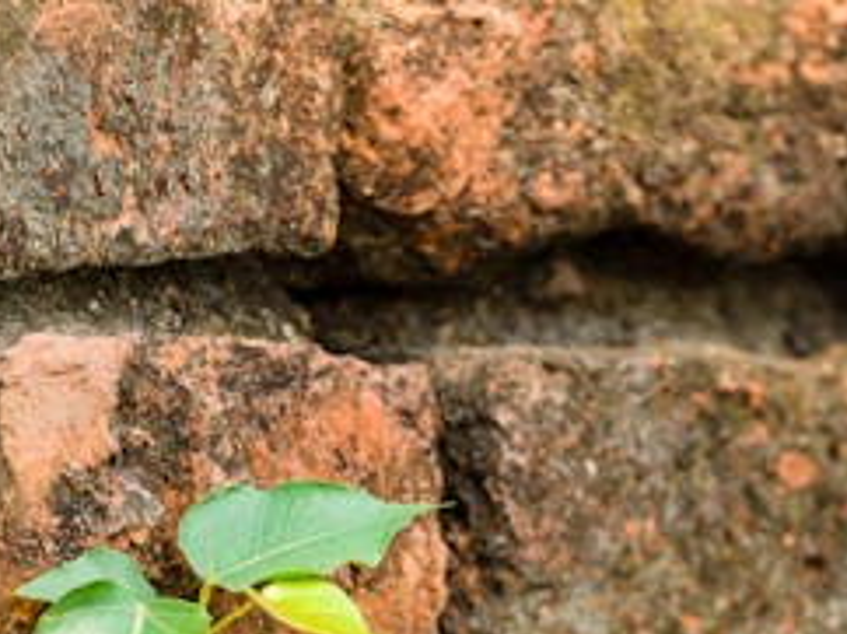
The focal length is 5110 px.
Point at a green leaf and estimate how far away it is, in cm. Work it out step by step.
Position in the image: (288, 530)
Edge pixels: (180, 544), (432, 506)
Size in the image = sqrt((432 - 180)^2 + (544 - 506)^2) = 255 px
Actual size ≈ 6.2 cm
Distance = focal length * actual size / size in the image = 5110 * 6.2 / 255 = 124.2 cm
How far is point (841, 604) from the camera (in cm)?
141.3
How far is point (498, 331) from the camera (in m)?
1.382
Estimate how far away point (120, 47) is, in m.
1.267
